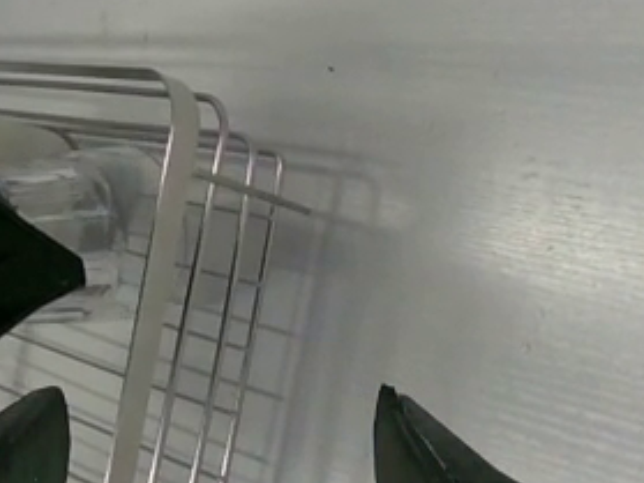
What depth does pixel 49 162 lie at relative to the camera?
1.254ft

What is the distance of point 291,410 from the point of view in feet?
1.356

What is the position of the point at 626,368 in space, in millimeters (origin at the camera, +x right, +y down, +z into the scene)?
(110, 46, 334)

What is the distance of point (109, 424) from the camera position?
478mm

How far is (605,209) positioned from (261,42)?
192 millimetres

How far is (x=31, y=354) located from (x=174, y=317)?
0.116 metres

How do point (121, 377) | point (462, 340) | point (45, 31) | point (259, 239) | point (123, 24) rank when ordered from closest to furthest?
1. point (462, 340)
2. point (259, 239)
3. point (121, 377)
4. point (123, 24)
5. point (45, 31)

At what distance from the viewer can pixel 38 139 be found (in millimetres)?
458

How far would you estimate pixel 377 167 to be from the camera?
405mm

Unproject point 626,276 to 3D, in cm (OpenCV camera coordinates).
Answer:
(11.0, 1.3, 33.9)

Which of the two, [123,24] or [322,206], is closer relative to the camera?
[322,206]

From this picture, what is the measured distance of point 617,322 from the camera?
33.8cm

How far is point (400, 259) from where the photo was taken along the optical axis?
39.2cm

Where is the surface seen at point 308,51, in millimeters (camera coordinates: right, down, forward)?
(-7, -89, 435)

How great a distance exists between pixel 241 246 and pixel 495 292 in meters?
0.132

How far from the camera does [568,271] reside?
35.1 cm

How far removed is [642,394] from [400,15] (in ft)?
0.625

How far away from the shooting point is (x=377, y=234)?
1.315ft

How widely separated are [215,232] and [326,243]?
0.224 ft

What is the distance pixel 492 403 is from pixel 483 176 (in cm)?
9.1

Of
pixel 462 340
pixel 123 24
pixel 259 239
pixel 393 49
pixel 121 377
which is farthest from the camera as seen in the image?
pixel 123 24

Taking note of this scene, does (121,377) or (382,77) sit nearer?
(382,77)

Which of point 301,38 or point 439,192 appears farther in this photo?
point 301,38
